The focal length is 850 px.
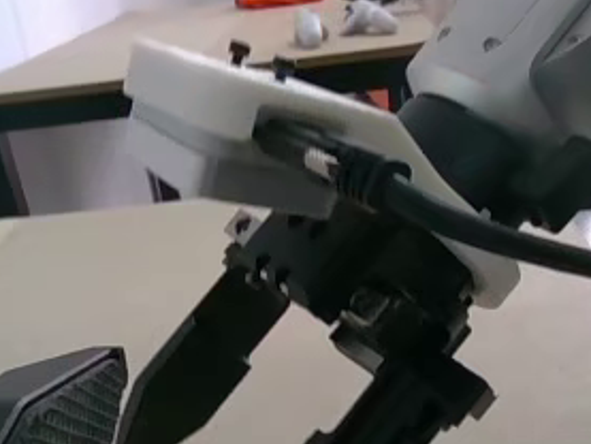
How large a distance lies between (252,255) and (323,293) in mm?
25

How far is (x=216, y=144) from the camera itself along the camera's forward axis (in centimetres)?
15.5

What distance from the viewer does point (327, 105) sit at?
162 mm

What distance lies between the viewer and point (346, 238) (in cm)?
19.9

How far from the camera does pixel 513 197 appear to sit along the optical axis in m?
0.215

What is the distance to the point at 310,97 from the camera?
160 millimetres

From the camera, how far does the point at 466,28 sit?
0.749 ft

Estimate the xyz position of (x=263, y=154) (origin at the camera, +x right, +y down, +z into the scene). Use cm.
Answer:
(-0.6, -1.2, 15.9)

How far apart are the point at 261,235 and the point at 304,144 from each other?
0.209 feet

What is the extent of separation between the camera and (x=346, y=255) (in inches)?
7.81

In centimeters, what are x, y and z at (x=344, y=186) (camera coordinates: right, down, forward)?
(0.9, -0.6, 15.2)

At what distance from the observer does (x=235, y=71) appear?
15.5 cm

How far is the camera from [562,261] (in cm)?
15.8

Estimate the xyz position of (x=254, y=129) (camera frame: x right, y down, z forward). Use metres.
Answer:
(-0.007, -0.016, 0.156)
